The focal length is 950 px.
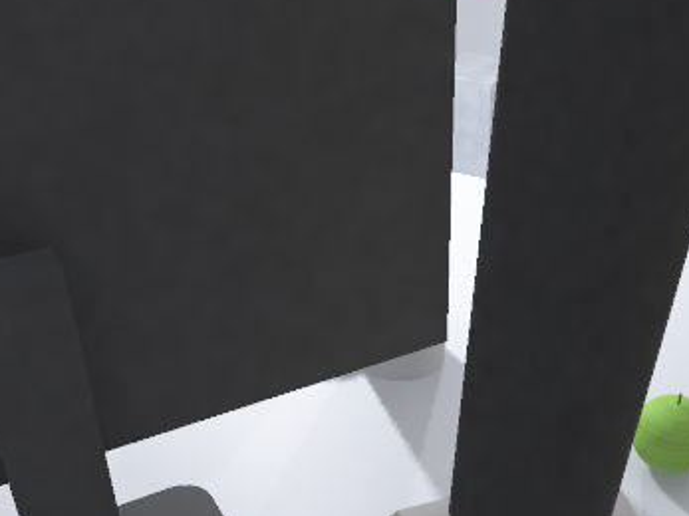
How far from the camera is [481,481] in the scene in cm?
40.9

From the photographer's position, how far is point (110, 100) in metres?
0.514

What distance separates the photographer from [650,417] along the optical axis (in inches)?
28.93

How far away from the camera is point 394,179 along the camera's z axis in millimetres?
617

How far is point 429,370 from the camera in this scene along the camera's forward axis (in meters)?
0.885

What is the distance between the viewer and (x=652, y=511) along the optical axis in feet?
2.345
